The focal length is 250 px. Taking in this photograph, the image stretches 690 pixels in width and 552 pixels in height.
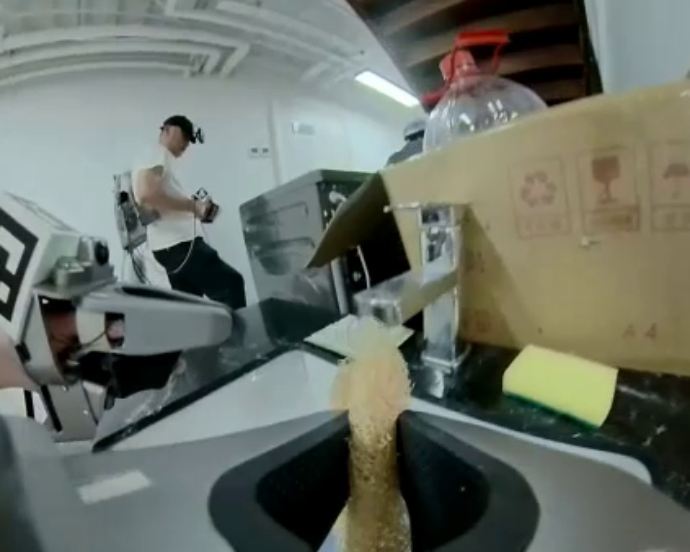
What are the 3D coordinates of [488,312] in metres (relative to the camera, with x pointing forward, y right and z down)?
(0.256, 0.168, 0.042)

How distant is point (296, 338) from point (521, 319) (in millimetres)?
320

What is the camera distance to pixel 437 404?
8.10 inches

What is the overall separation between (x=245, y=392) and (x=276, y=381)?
0.042 m

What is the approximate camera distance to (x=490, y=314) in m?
0.256

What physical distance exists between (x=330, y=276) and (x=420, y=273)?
0.453 metres

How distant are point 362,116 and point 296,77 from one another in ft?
3.649

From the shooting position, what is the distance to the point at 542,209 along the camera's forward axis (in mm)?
176

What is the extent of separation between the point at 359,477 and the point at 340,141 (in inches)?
133.73

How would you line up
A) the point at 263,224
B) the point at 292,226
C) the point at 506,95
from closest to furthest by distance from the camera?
the point at 506,95 → the point at 292,226 → the point at 263,224

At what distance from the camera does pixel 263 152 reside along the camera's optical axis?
2.324 metres

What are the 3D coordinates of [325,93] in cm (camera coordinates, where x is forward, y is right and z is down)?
(269.7, -29.5, -224.1)

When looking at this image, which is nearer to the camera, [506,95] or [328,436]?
[328,436]

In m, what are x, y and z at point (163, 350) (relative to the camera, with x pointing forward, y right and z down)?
(0.140, -0.118, 0.046)

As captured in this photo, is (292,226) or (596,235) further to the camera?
(292,226)

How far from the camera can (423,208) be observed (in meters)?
0.220

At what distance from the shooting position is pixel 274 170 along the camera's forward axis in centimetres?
243.7

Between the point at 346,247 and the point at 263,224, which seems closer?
the point at 346,247

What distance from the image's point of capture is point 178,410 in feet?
0.853

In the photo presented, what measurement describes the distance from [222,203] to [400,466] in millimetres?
2438

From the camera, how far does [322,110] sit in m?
2.710

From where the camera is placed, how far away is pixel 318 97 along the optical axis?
265.0 centimetres

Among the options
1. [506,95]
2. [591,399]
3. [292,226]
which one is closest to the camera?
[591,399]
